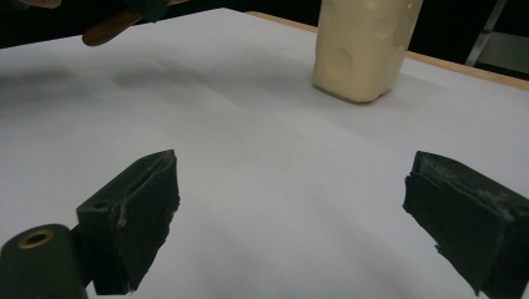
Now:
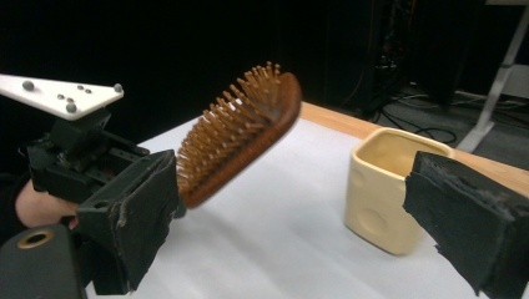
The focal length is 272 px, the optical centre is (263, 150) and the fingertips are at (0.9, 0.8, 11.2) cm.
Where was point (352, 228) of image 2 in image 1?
[318, 83]
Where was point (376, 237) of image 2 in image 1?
[340, 83]
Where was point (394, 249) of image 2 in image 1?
[357, 94]
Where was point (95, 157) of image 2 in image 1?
out of view
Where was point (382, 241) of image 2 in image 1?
[345, 86]
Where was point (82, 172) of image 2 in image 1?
out of view
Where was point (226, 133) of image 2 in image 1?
out of view
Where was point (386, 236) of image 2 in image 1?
[350, 76]
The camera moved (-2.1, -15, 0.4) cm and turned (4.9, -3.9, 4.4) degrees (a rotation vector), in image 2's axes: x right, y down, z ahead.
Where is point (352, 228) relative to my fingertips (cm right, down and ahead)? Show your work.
Same point in image 1: (318, 83)
Lens distortion: small
With the camera's turn undone = (318, 83) rotated by (-4.9, 3.9, -4.4) degrees = (332, 102)
Disparity in y = 102 - 228 = -126 px
Pixels from centre = 102 - 150 = -48 px
Depth = (focal length · move down - pixels from centre · move ahead) / disparity = (272 · (-15) - (-48) · 0.4) / (-126) = (-4080 - (-19.2)) / (-126) = -4060.8 / (-126) = 32.2 cm
Right of the camera ≈ 10.6 cm
Down from the camera ≈ 9.4 cm
Offset = (right, down, depth) - fingertips = (10.6, 9.4, 32.2) - (0.9, 0.8, 11.2) = (9.7, 8.6, 21.0) cm
Between the fingers? no
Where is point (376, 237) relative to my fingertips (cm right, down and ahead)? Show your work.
Same point in image 1: (340, 83)
Lens distortion: small
With the camera's turn undone = (340, 83) rotated by (-4.9, 3.9, -4.4) degrees = (354, 100)
Disparity in y = 100 - 237 = -137 px
Pixels from centre = 100 - 150 = -50 px
Depth = (focal length · move down - pixels from centre · move ahead) / disparity = (272 · (-15) - (-50) · 0.4) / (-137) = (-4080 - (-20)) / (-137) = -4060 / (-137) = 29.6 cm
Right of the camera ≈ 12.4 cm
Down from the camera ≈ 9.6 cm
Offset = (right, down, depth) - fingertips = (12.4, 9.6, 29.6) - (0.9, 0.8, 11.2) = (11.5, 8.8, 18.4) cm
Between the fingers? no
